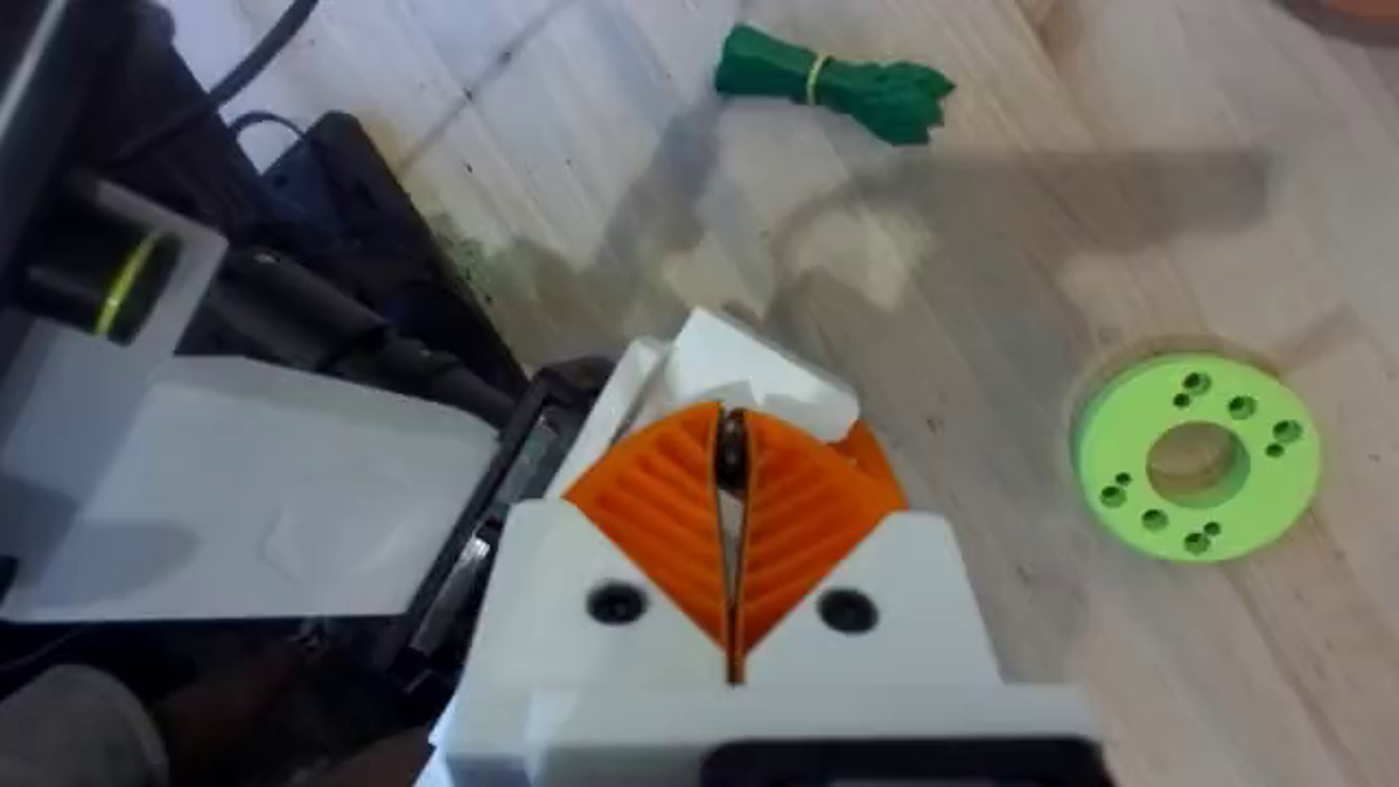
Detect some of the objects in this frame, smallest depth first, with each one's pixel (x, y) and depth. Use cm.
- green bundle: [899, 103], 32.5 cm
- green plastic ring: [1273, 477], 32.8 cm

